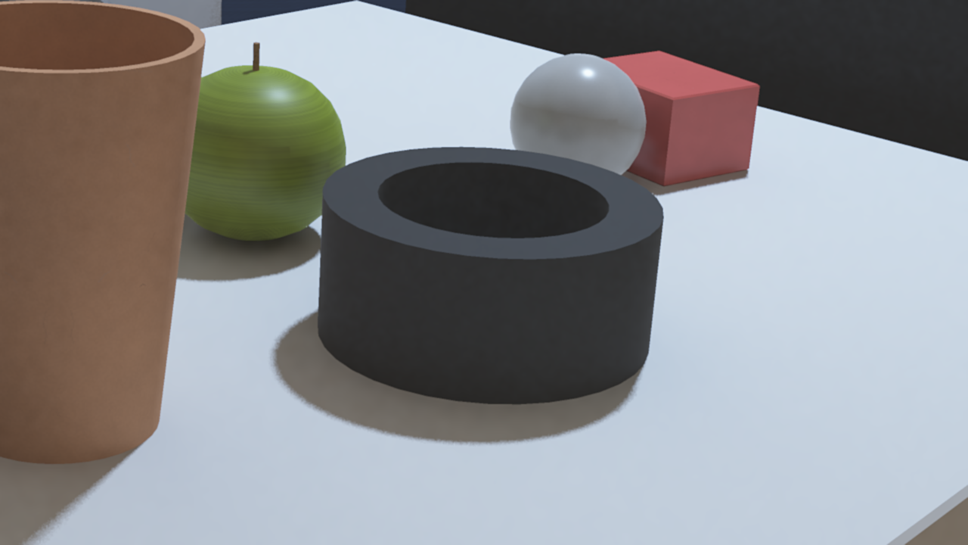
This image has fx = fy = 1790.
The ball at <579, 113> and the surface at <786, 4>: which of them is farther from the lens? surface at <786, 4>
Camera distance of the box at <690, 119>? Give it in centimetres. Round it. Just the number. 76
Give the depth of the surface at <765, 95> relative to the camera. Give it in centimetres. Round it. Just the number. 96
What is the distance between the camera and the surface at <196, 32>? Give it in centimetres. Round it. Just the number. 49
